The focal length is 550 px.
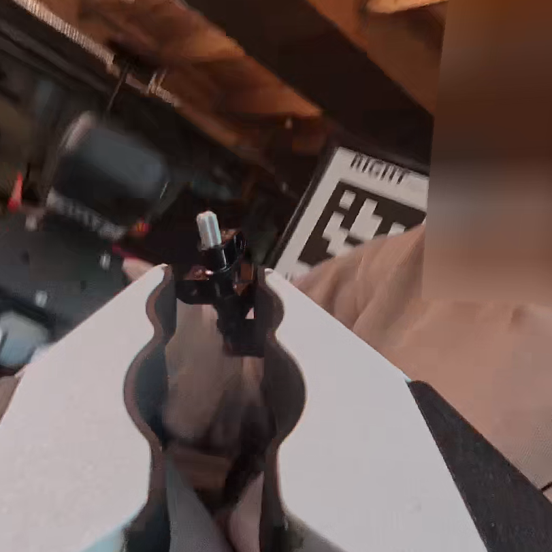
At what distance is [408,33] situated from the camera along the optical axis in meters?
4.704

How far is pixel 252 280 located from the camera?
0.464 ft

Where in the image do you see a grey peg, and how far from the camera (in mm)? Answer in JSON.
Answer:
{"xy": [209, 229], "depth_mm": 134}

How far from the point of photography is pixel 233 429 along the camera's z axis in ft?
1.413

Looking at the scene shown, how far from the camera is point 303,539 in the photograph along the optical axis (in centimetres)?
6.7

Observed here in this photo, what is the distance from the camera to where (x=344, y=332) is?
0.357 feet

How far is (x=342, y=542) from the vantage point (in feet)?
0.219

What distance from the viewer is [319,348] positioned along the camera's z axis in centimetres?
10.4

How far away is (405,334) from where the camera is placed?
0.374 metres
